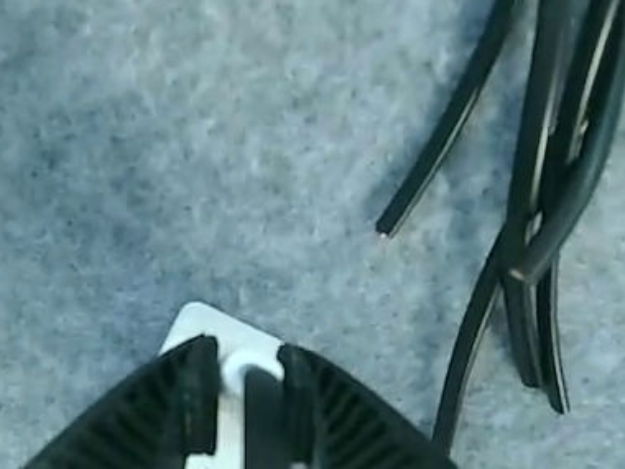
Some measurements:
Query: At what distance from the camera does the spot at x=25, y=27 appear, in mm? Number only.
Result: 146
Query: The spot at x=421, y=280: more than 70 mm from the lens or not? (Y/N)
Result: Y
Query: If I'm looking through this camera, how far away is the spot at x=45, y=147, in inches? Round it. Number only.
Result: 6
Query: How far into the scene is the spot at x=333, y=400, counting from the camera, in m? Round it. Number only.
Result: 0.12
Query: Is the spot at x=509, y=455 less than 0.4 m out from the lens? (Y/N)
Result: Y
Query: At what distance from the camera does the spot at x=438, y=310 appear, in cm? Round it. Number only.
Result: 16
